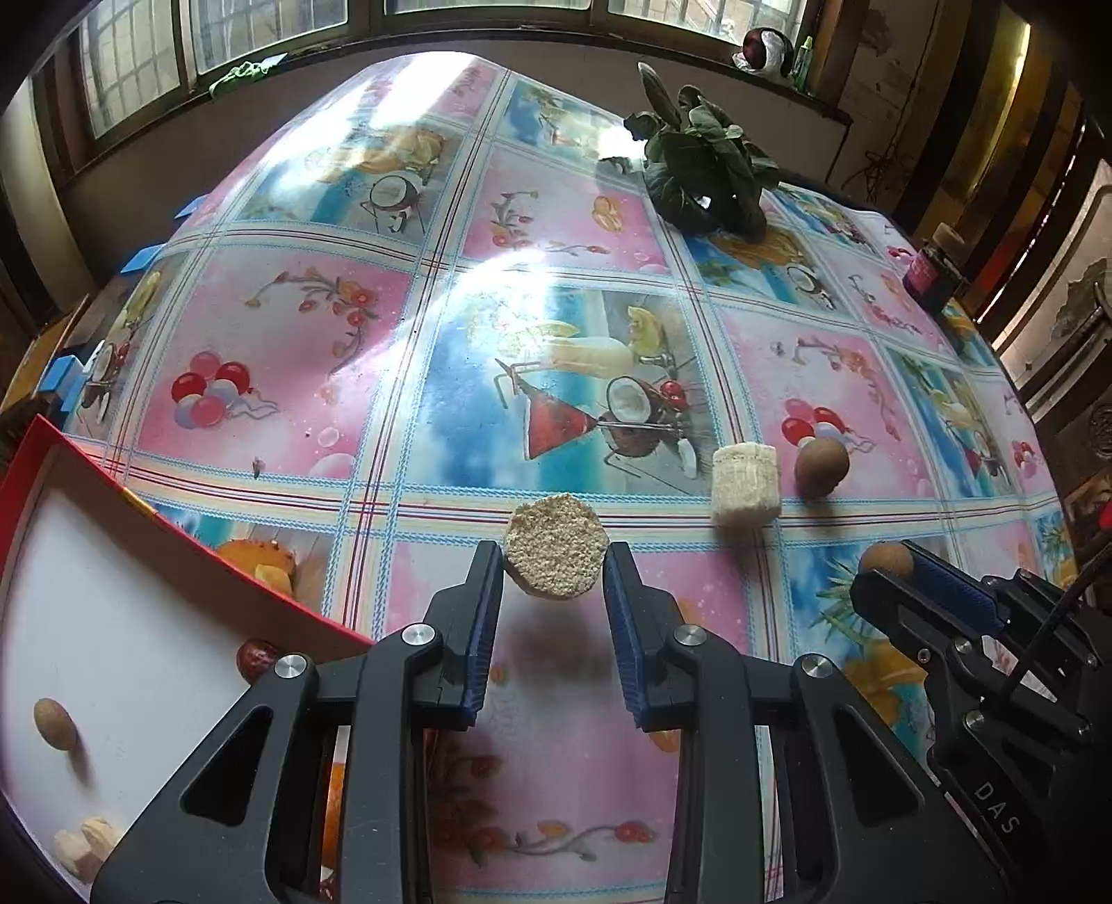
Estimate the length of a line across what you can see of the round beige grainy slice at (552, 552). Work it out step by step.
True span ≈ 3.0 cm
Edge pixels: (539, 596), (570, 494)
Span in the image = √((570 − 539)² + (596 − 494)²) = 107 px
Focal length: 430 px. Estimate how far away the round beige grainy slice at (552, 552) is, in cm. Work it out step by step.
Distance from the camera = focal length × true span / span in the image = 430 × 3.0 / 107 = 12.1 cm
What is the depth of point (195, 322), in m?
0.157
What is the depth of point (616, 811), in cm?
10.0
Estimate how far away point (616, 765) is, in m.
0.109
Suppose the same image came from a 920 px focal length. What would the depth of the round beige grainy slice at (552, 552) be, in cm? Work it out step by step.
Distance from the camera = focal length × true span / span in the image = 920 × 3.0 / 107 = 25.8 cm
